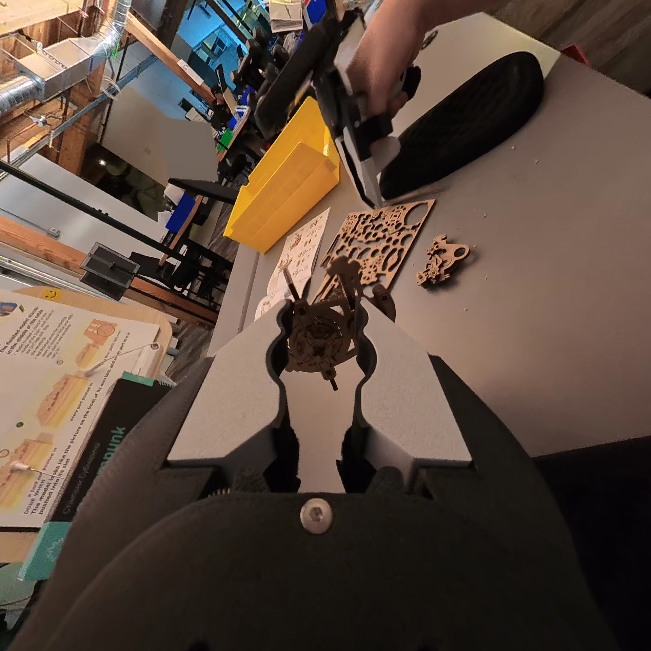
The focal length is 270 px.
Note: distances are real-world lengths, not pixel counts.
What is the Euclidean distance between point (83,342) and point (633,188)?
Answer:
62.6 centimetres
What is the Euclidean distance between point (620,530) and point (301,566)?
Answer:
15.7 centimetres
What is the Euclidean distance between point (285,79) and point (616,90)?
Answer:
29.2 centimetres
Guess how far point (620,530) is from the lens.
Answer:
11.7 centimetres
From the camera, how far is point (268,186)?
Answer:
52.5 centimetres
